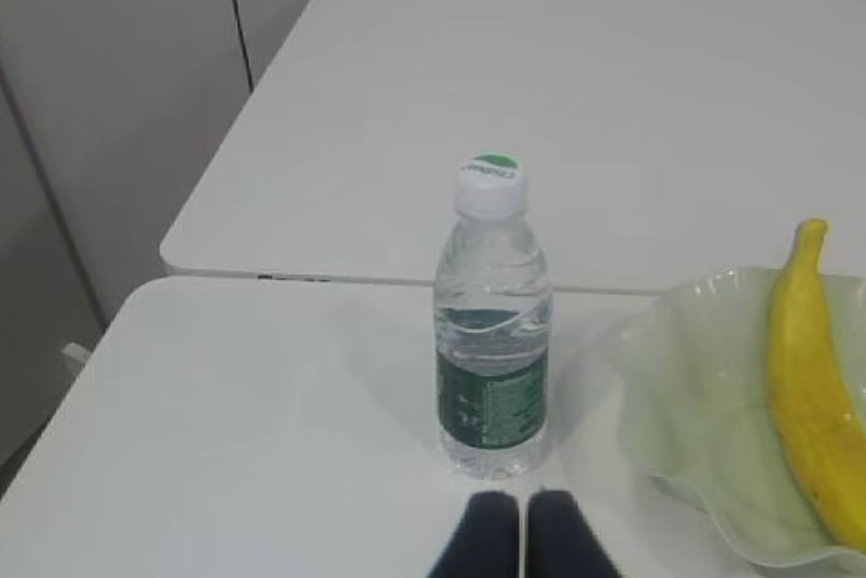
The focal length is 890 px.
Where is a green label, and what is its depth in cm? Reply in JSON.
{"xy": [494, 413], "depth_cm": 43.9}
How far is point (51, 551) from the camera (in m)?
0.444
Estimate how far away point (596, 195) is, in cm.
70.7
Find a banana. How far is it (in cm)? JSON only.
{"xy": [834, 460], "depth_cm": 44.1}
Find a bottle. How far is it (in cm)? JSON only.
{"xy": [494, 297], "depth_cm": 40.6}
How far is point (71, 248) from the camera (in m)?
1.379
